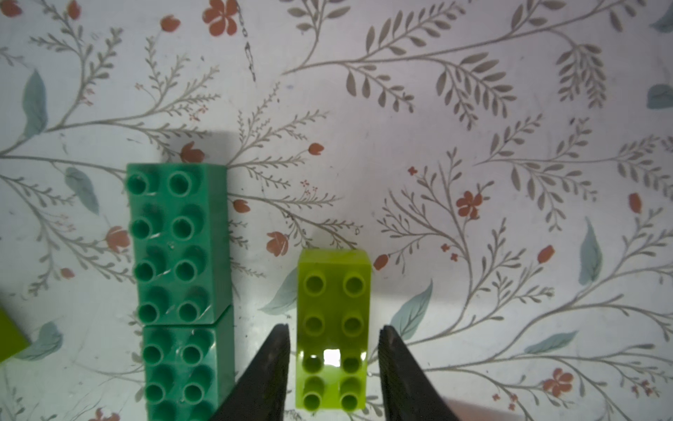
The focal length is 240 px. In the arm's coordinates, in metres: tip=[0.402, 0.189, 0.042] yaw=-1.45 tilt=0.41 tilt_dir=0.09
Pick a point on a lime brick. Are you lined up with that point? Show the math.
Lime brick: at (332, 288)
Spot straight below the gripper: (335, 339)
Gap right in the picture: about -0.002 m
Gap up in the picture: about 0.020 m
Picture right, in the arm's axes = (cos(yaw), sin(yaw)) = (cos(-1.45), sin(-1.45)) = (0.121, -0.993)
Picture up, in the arm's axes = (-sin(yaw), cos(yaw)) = (0.993, 0.121)
Move = gap right * picture right + gap up * picture up = -0.002 * (0.121, -0.993) + 0.020 * (0.993, 0.121) = (0.020, 0.004) m
New position = tip + move = (0.402, 0.189) + (0.020, 0.004) = (0.422, 0.193) m
Length of the move = sqrt(0.020^2 + 0.004^2) = 0.02040 m
Lined up (within 0.02 m)? 0.02040 >= 0.02, so no
